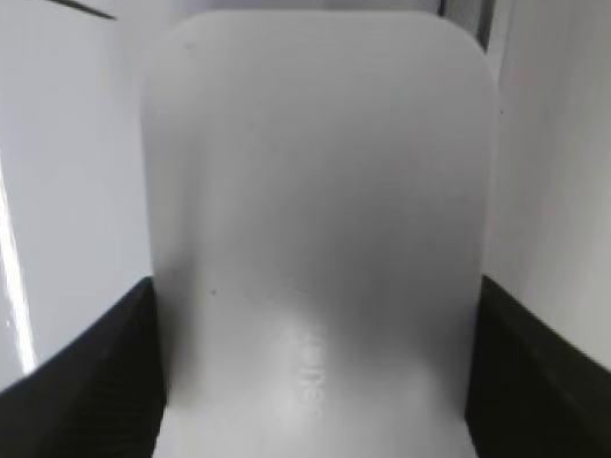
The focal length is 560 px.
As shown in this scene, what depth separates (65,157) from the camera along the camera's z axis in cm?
17.6

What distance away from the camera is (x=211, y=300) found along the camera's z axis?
0.105 metres

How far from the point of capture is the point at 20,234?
188 mm

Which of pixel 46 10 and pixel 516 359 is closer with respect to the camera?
pixel 516 359

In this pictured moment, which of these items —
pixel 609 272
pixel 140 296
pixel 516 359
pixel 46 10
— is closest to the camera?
pixel 516 359

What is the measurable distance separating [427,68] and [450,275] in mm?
37

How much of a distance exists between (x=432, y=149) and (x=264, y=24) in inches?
1.38

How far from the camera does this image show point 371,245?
0.101 meters

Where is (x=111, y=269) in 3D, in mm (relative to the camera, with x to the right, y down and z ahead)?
(-65, 13, 192)

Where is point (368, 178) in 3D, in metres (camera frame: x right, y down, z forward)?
(0.011, -0.009, 0.097)

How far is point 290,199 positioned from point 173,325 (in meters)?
0.034

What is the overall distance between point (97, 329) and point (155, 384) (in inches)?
0.72

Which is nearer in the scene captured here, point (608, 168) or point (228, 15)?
point (228, 15)

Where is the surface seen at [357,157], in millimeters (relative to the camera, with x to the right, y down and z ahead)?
(9, -12, 96)

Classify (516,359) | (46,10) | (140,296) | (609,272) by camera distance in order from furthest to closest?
(609,272)
(46,10)
(140,296)
(516,359)

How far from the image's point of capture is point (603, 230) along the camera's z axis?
0.178 meters

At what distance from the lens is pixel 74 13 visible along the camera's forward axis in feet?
0.515

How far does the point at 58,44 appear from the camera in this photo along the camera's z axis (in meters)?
0.161

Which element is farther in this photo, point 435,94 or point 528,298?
point 528,298

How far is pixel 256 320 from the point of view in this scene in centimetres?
10.6

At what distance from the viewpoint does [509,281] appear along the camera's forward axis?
0.189 metres

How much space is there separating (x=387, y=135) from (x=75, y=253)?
133mm
